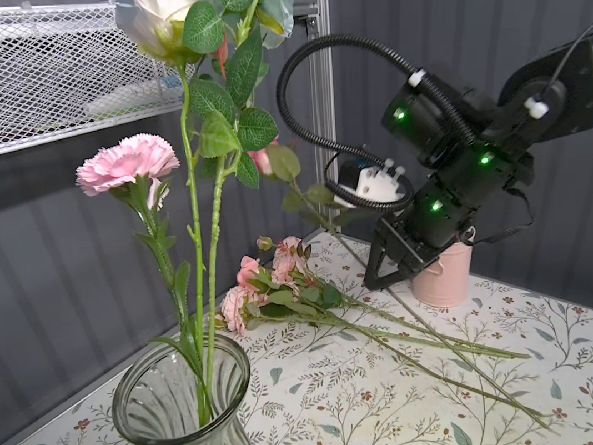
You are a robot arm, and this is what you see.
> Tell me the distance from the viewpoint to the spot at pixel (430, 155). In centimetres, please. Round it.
36
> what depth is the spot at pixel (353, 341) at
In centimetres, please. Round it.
58
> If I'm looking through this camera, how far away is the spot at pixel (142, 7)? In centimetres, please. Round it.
29
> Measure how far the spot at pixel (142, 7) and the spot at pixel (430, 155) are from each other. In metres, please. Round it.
0.27
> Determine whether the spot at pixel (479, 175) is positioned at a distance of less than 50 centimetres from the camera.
yes
